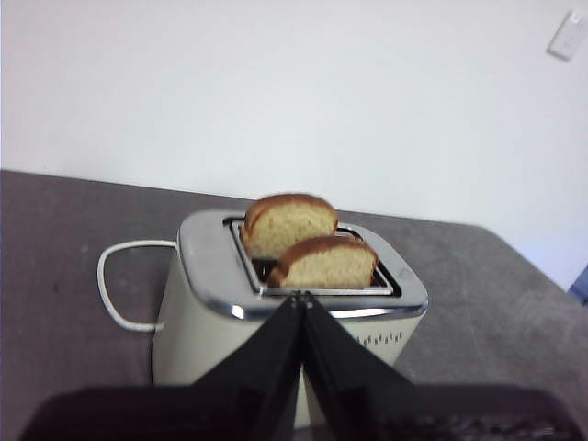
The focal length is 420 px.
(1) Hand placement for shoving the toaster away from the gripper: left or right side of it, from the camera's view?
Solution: Right.
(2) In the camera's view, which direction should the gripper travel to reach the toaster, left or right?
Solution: Left.
